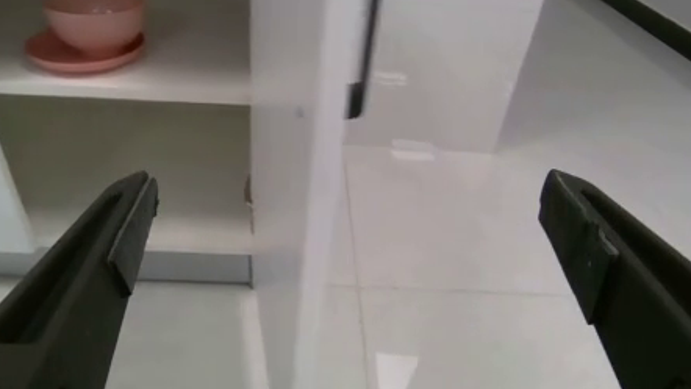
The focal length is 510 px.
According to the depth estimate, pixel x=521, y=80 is 1.80 m from the camera.
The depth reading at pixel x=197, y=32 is 0.86 m.
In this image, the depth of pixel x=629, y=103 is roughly 1.75 m.
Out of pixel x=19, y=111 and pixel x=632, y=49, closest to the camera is pixel x=19, y=111.
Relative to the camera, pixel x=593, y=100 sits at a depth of 1.75 m.
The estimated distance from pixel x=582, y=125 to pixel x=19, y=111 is 1.53 m.
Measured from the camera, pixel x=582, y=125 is 1.61 m away.
